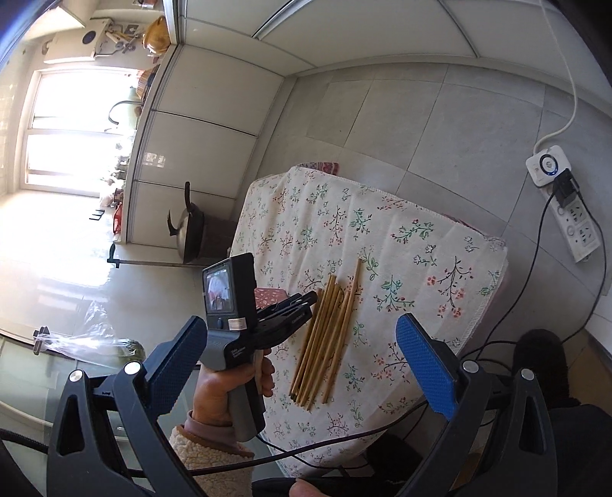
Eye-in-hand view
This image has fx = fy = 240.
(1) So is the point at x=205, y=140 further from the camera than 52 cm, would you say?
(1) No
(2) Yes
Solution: (2)
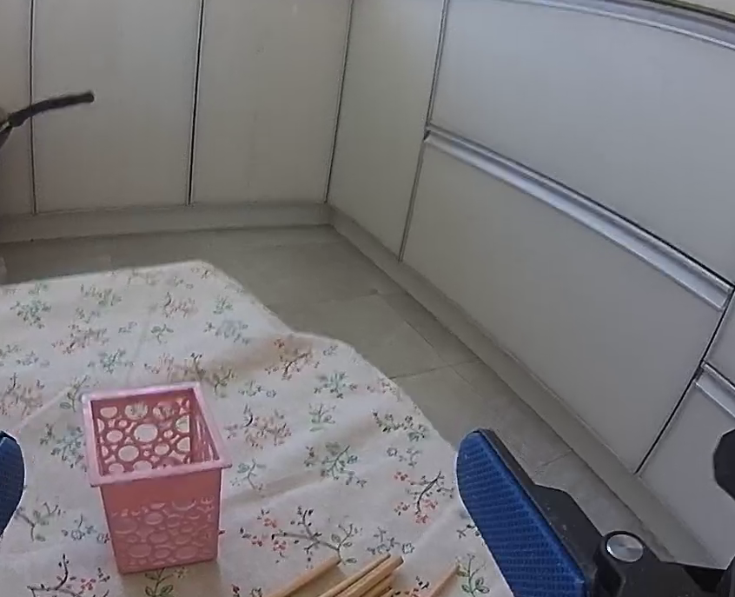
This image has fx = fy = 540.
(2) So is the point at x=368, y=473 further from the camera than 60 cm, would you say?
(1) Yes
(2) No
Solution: (2)
